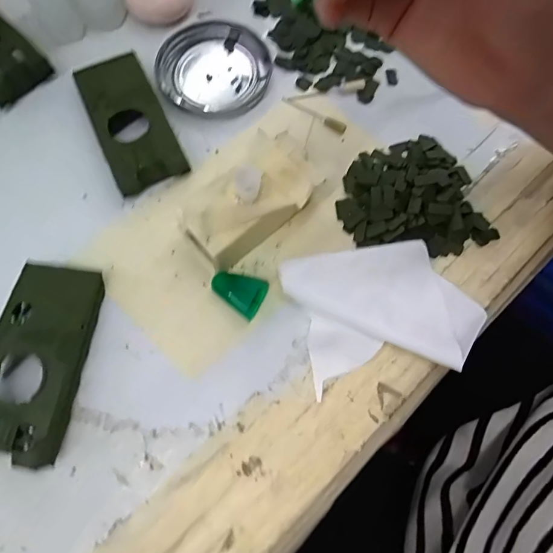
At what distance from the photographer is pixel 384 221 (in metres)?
0.251

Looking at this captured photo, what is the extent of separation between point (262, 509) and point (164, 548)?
0.050 meters

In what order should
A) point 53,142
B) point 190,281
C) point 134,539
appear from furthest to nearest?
point 53,142
point 190,281
point 134,539

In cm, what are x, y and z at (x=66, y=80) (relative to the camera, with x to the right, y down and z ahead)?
(-14.3, -13.4, 28.1)

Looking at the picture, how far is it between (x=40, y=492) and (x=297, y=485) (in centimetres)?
13.4

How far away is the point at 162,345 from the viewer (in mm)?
234

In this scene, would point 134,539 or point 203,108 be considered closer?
point 134,539

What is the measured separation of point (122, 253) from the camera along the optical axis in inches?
10.01

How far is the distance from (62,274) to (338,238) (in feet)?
0.541

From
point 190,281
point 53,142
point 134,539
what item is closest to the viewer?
point 134,539

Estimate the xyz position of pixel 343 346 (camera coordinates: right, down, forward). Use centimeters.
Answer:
(3.8, 4.0, 23.5)

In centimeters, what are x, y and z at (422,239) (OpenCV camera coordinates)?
(8.8, -2.2, 24.9)

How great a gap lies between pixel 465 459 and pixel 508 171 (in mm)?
230

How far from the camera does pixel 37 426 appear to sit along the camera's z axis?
203 millimetres

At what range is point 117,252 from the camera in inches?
10.01

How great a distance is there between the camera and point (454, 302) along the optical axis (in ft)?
0.796

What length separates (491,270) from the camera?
0.253 m

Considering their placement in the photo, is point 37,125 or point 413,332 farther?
point 37,125

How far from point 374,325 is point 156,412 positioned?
13.0 cm

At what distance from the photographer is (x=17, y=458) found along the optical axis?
0.198m

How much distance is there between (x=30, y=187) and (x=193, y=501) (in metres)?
0.215

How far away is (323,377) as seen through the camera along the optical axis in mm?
230

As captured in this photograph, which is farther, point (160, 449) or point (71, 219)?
point (71, 219)
